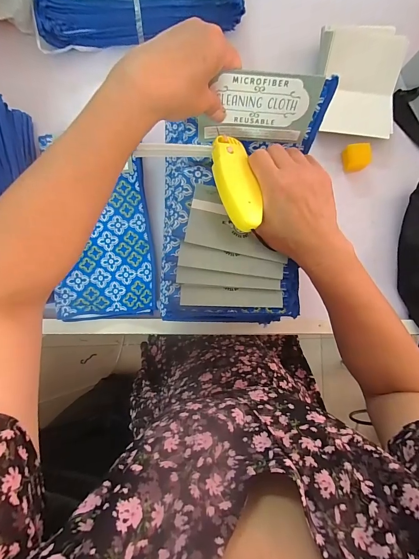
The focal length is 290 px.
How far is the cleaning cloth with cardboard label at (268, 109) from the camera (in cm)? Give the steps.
Opposite edges: (212, 86), (333, 91)
True size ≈ 12.8 cm
Apparent size = √((333 − 212)² + (91 − 86)²) = 121 px
Distance from the camera = focal length × true size ÷ apparent size = 290 × 12.8 ÷ 121 = 30.7 cm
